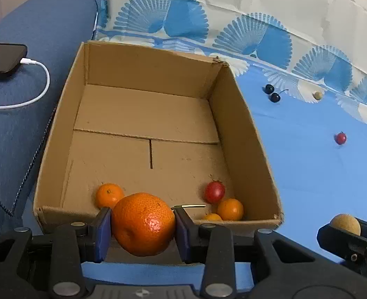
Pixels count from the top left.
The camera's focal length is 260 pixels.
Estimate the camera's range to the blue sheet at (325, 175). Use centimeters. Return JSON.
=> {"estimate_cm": 55}
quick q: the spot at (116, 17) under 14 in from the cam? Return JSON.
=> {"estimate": false}
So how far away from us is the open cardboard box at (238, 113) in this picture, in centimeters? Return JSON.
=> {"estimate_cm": 44}
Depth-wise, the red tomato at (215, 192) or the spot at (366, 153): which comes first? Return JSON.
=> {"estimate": "red tomato at (215, 192)"}
